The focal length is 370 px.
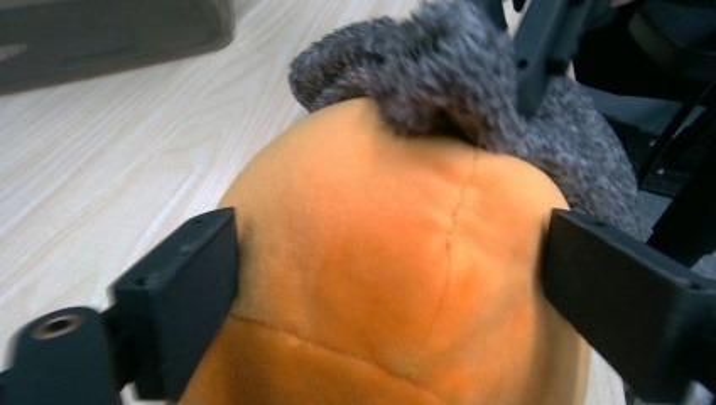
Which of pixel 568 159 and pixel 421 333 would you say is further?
pixel 568 159

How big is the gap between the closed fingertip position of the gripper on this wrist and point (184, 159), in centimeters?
15.4

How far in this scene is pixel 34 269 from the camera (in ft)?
0.552

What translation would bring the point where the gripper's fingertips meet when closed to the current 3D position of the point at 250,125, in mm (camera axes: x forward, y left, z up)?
(124, 79, 57)

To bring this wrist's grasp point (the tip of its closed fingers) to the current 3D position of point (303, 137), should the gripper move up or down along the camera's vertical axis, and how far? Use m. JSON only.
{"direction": "up", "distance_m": 0.025}

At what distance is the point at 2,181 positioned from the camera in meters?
0.196

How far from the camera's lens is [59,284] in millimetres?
165

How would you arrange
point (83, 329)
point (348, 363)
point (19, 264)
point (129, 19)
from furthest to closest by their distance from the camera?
point (129, 19) > point (19, 264) > point (348, 363) > point (83, 329)

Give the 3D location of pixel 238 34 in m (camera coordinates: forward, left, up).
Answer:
(0.301, 0.098, 0.139)

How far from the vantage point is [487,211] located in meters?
0.095

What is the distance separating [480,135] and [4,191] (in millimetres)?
239

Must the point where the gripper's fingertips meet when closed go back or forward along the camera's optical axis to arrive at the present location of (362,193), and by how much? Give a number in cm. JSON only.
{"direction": "back", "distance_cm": 2.0}

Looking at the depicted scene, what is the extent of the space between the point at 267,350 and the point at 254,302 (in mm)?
11

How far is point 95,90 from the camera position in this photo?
0.247 meters

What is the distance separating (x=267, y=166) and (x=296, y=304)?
0.117ft

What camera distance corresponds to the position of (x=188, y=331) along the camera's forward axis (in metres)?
0.065

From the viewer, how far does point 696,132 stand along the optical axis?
45.25 inches

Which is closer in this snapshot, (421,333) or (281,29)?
(421,333)

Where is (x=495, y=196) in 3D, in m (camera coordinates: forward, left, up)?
(0.096, -0.036, 0.002)

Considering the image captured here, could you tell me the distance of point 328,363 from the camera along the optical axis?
3.05 inches

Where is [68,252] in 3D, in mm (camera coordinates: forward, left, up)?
(175, 139, -24)

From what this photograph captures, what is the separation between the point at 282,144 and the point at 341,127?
0.060 ft

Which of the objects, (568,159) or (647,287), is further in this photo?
(568,159)

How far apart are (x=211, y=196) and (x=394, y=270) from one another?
0.146 metres

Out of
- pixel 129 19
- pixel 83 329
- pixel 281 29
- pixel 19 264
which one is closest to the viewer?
pixel 83 329

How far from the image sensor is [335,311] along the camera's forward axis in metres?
0.078

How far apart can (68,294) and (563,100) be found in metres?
0.215
